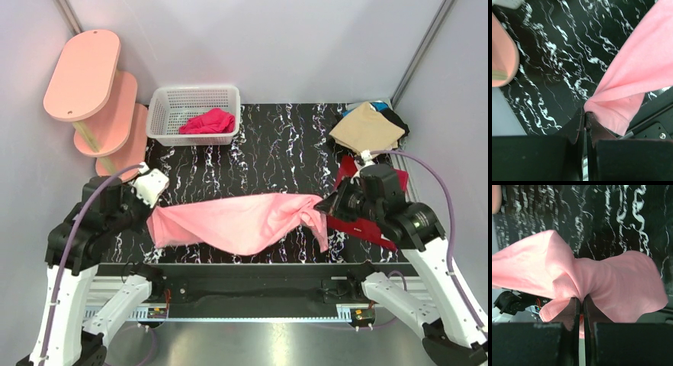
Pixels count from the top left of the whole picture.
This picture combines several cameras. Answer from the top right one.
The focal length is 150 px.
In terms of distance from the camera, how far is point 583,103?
426 mm

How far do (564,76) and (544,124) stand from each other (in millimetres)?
165

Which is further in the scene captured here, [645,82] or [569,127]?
[645,82]

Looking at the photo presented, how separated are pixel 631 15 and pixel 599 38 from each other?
0.325 ft

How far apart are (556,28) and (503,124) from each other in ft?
1.133

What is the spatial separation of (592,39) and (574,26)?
0.069 m

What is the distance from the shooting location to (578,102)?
1.408 feet

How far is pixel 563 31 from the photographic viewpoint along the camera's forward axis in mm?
436

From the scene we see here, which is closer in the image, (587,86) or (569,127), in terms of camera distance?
(569,127)

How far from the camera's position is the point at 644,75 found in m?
0.185

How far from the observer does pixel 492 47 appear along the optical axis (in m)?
0.476

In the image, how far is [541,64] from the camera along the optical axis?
460mm

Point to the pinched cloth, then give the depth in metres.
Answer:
(615, 109), 0.160 metres

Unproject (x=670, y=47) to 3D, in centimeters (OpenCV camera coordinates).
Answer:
(12.3, -6.0, 19.9)

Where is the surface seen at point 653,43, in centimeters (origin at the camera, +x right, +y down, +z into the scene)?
(9.7, -6.4, 19.7)

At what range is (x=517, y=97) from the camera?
49.1 centimetres

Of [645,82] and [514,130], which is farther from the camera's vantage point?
[514,130]

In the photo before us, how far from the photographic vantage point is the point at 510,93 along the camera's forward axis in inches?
19.59
